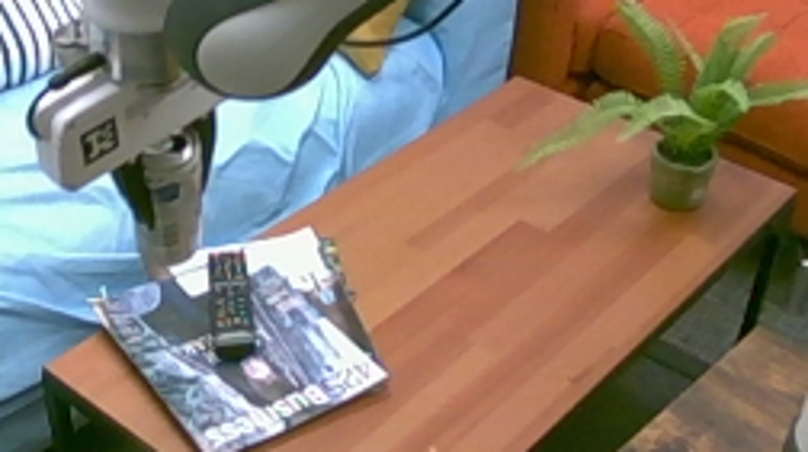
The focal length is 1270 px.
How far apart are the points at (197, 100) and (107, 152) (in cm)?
8.4
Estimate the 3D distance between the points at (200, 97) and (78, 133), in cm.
11.2
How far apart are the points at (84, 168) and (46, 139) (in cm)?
3.9
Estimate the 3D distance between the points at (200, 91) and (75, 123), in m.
0.115
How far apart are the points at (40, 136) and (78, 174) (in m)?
0.040
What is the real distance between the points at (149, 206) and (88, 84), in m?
0.149
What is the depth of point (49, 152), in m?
0.901
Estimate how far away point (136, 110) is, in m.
0.925
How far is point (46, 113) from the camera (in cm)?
88.1
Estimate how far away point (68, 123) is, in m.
0.882
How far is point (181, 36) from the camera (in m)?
0.761
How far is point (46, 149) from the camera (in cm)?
90.2
